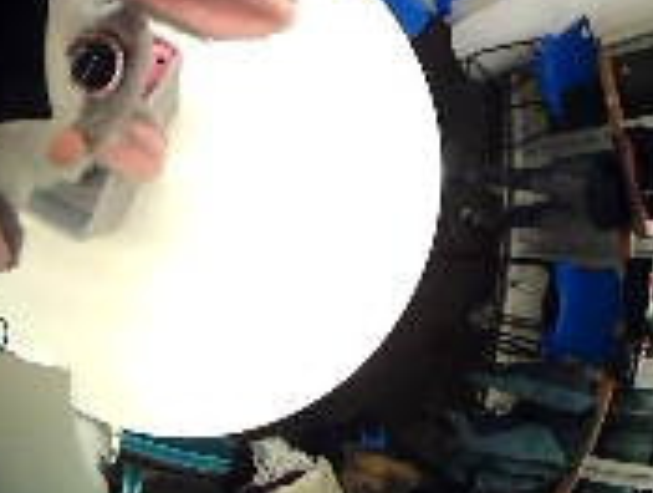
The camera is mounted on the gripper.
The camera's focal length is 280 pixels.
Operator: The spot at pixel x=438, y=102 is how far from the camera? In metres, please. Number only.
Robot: 1.727
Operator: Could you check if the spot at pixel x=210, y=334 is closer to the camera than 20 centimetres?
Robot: No.
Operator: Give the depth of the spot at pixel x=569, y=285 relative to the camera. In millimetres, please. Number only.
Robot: 1016
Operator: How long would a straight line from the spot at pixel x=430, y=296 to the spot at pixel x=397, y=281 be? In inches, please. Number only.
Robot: 51.0
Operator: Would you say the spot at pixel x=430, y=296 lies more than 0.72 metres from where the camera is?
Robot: Yes.
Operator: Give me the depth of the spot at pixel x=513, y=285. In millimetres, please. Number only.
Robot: 2295
